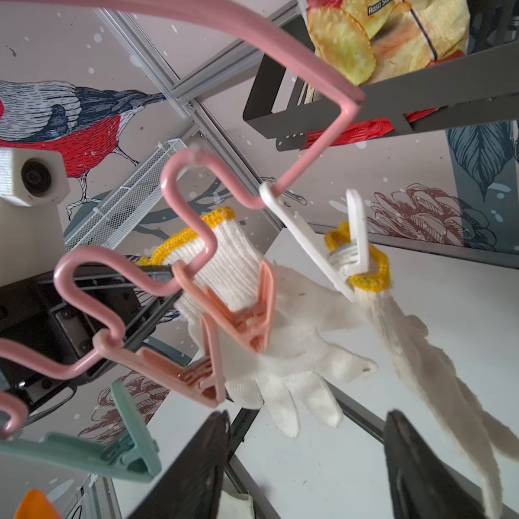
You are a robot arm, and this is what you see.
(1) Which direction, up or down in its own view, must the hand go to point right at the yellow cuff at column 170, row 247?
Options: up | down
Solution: up
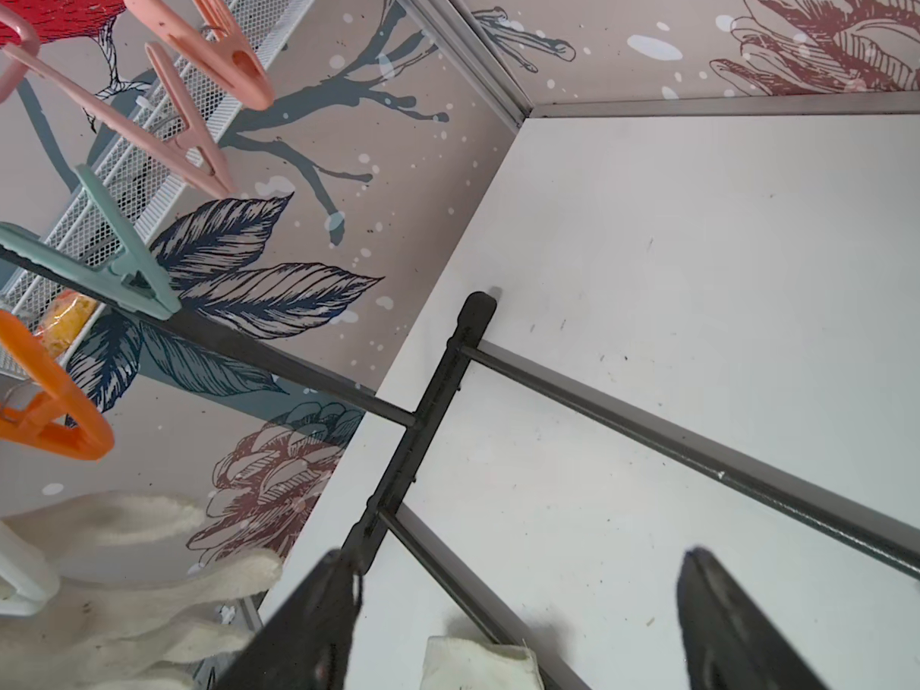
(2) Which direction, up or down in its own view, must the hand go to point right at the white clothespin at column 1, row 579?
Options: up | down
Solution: down
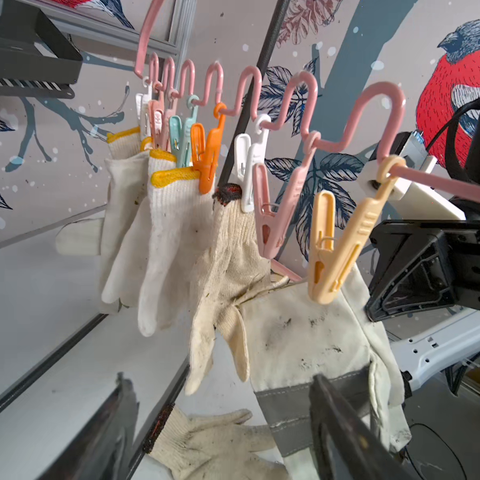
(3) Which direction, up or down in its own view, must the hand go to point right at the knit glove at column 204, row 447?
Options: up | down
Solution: down
